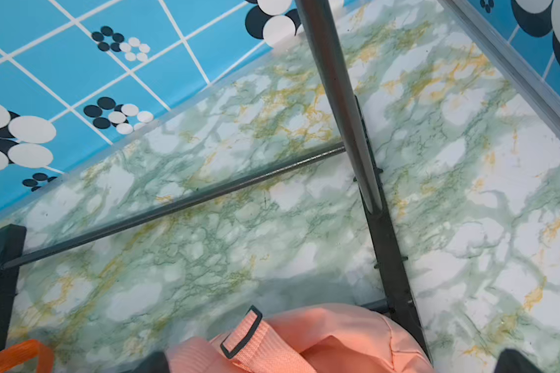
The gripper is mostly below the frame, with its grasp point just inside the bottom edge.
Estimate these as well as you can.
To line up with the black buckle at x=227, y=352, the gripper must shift left.
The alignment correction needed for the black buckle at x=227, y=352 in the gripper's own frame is 8.8 cm to the left and 17.4 cm down.
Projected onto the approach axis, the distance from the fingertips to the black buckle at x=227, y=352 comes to 13.8 cm.
